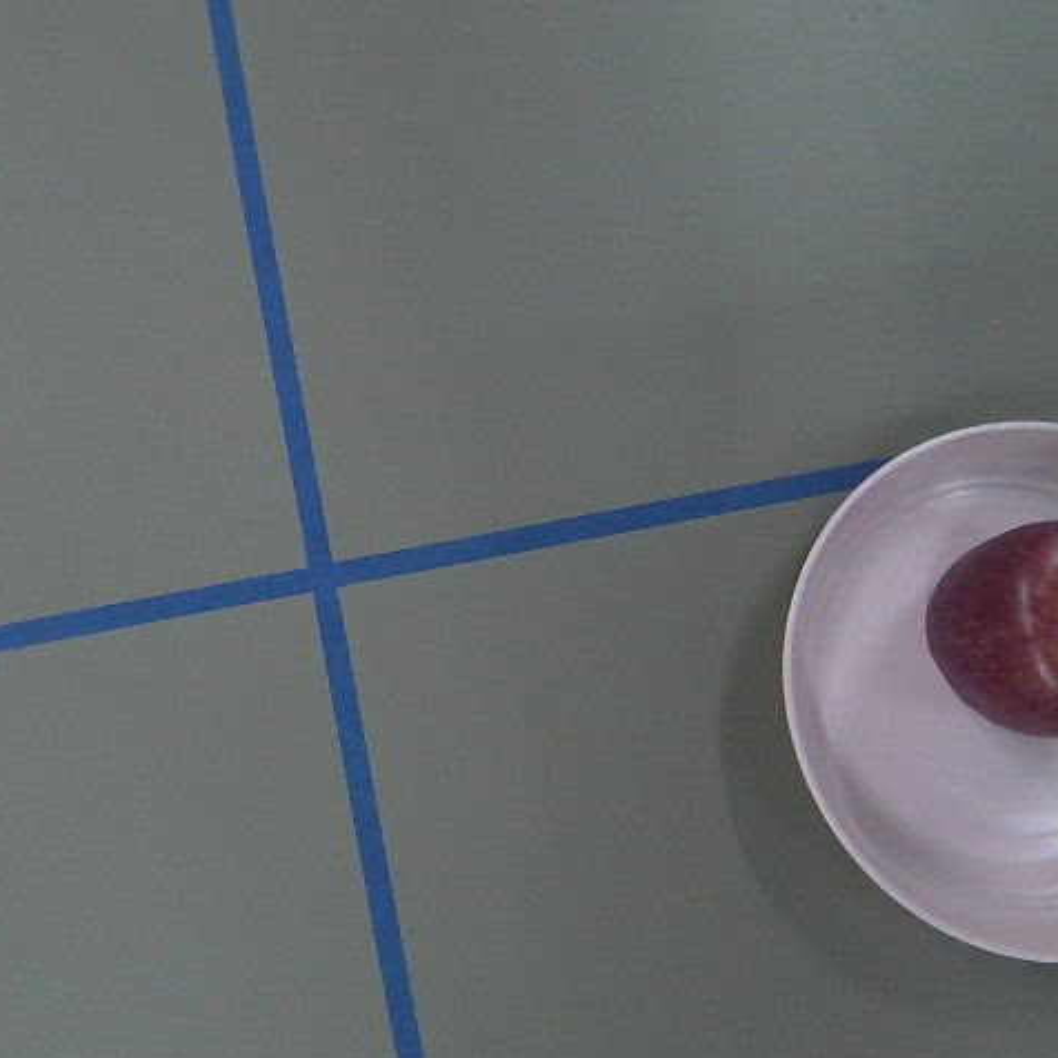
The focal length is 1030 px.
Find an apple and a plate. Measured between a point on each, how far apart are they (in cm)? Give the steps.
Apple: pixel (1019, 610), depth: about 34.6 cm
Plate: pixel (974, 821), depth: about 39.6 cm
Gap across the image: about 8.6 cm
Depth gap = 39.6 - 34.6 = 5.0 cm
Straight-line distance = sqrt(gap across the image^2 + depth gap^2) = sqrt(8.6^2 + 5.0^2) = 9.9 cm
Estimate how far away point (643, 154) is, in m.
0.436
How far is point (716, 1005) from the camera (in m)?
0.394
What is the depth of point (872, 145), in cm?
43.7
